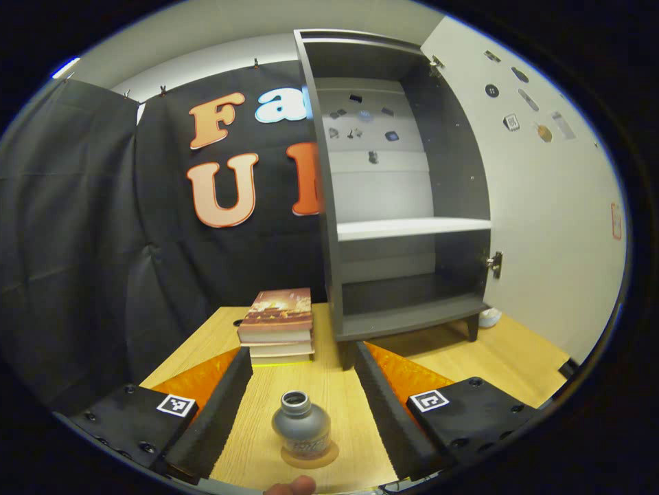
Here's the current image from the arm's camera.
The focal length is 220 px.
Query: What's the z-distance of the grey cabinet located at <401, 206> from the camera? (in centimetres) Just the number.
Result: 66.1
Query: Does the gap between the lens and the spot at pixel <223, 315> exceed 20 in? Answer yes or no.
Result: Yes.
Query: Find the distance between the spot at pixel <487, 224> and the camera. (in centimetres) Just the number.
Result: 37.9
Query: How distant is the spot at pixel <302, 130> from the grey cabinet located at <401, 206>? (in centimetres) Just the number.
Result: 51.9
